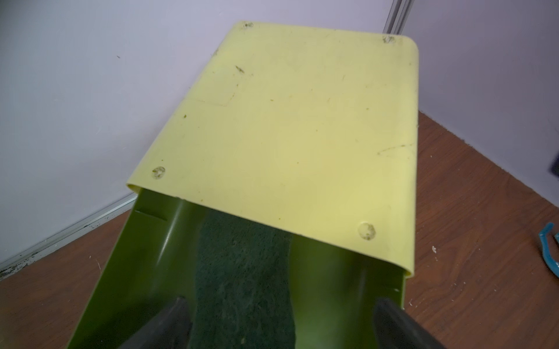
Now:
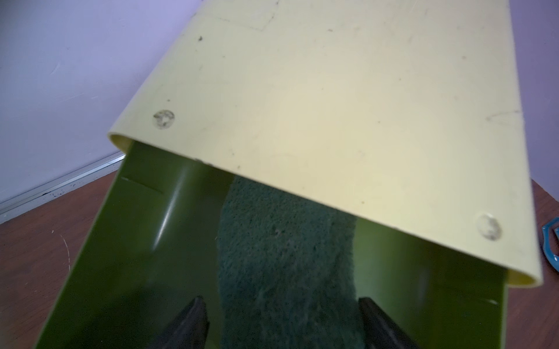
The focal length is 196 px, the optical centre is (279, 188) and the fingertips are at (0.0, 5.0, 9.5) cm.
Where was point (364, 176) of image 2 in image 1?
[284, 200]
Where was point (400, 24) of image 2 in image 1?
[323, 86]
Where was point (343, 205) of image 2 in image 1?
[266, 221]
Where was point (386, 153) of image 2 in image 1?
[302, 182]
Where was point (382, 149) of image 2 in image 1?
[299, 179]
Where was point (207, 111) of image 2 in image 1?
[186, 164]
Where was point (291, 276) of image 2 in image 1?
[242, 273]
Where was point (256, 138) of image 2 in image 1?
[214, 180]
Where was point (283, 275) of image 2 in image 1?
[237, 273]
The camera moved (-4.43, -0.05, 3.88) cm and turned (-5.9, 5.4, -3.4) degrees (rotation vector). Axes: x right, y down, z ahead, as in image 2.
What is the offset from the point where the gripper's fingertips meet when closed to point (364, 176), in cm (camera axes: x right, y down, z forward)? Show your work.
Match in image 1: (284, 200)
Lens distortion: small
Without the rotation = (284, 200) rotated by (5.9, -5.4, 3.4) degrees = (265, 180)
Disparity in x = 265 - 364 = -99 px
Pixels from centre = 265 - 279 = -14 px
Depth = (focal length * move right - pixels from centre * move ahead) / disparity = (196 * (-4.43) - (-14) * 3.88) / (-99) = (-868.28 - (-54.32)) / (-99) = -813.96 / (-99) = 8.2 cm
Right of the camera = (x - centre x) * depth / focal length = (364 - 279) * 8.2 / 196 = 3.6 cm
Down from the camera = (y - centre y) * depth / focal length = (176 - 188) * 8.2 / 196 = -0.5 cm
Offset = (right, down, depth) - fingertips = (3.6, -0.5, 8.2) - (0.0, 5.0, 9.5) = (3.6, -5.5, -1.3) cm
Is that point where the fingertips would close? no
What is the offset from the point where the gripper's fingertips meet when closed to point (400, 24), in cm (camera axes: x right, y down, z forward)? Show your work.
Match in image 1: (323, 86)
Lens distortion: small
Without the rotation = (323, 86) rotated by (5.9, -5.4, 3.4) degrees = (313, 63)
Disparity in x = 313 - 400 = -87 px
Pixels from centre = 313 - 279 = 34 px
Depth = (focal length * move right - pixels from centre * move ahead) / disparity = (196 * (-4.43) - 34 * 3.88) / (-87) = (-868.28 - 131.92) / (-87) = -1000.2 / (-87) = 11.5 cm
Right of the camera ~ 7.1 cm
Down from the camera ~ -9.0 cm
Offset = (right, down, depth) - fingertips = (7.1, -9.0, 11.5) - (0.0, 5.0, 9.5) = (7.1, -14.0, 2.0) cm
Is that point where the fingertips would close? no
